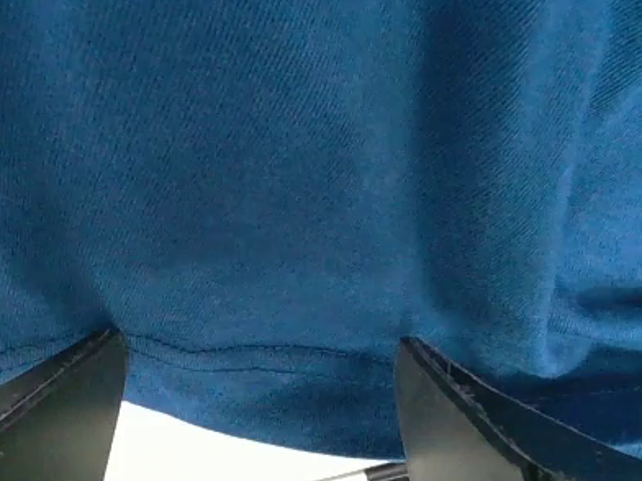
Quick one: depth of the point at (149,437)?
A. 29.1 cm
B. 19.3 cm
B
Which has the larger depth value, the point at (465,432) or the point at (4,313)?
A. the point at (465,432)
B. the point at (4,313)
B
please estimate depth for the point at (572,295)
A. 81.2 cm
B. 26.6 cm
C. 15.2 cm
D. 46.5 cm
C
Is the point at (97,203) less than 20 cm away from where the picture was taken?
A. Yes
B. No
A
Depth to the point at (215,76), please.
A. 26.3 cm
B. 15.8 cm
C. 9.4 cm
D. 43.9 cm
C
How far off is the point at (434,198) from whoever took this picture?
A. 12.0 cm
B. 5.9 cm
A
